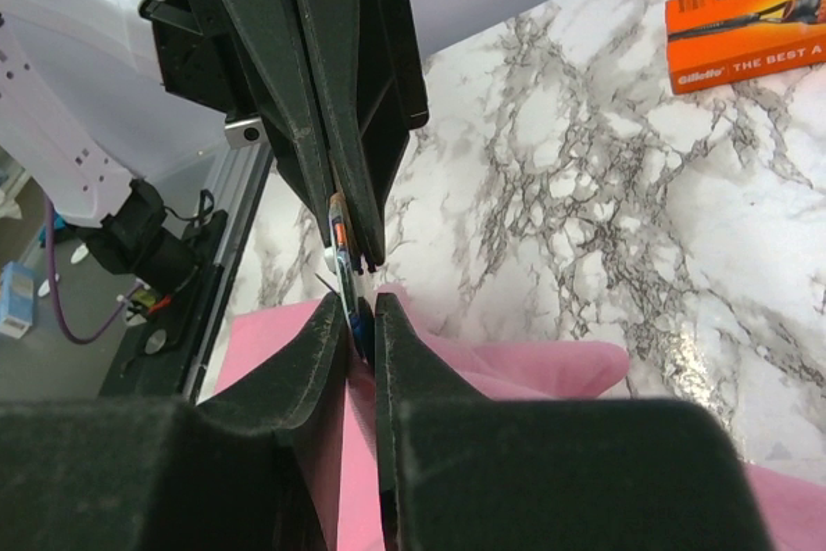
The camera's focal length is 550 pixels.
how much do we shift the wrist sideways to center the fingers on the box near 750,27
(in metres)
right 0.284

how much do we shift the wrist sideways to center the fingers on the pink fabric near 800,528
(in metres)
right 0.185

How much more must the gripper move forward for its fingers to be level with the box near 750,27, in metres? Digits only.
0.297

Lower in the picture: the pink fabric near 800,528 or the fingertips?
the pink fabric near 800,528

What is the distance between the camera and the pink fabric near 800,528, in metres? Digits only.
0.233

